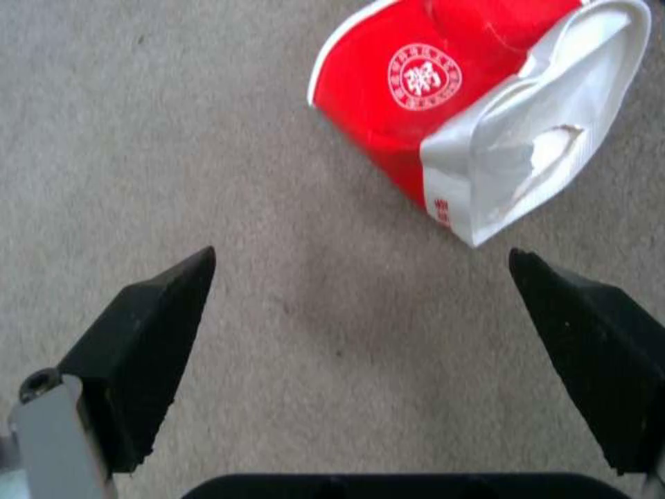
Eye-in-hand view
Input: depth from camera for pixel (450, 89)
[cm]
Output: The camera is 17.2 centimeters from pixel (450, 89).
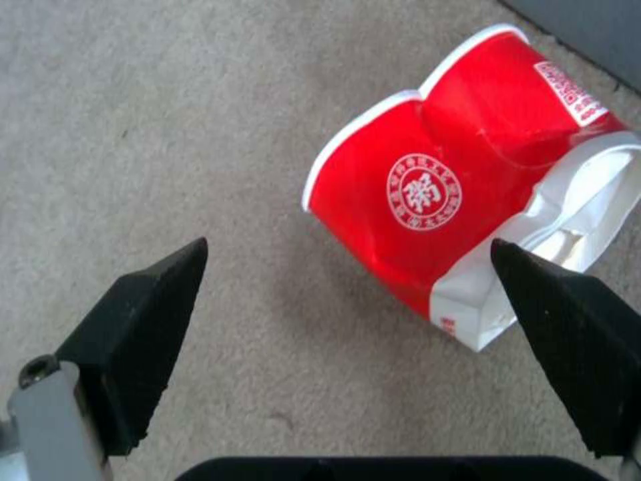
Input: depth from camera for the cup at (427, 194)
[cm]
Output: The camera is 16.8 centimeters from the cup at (427, 194).
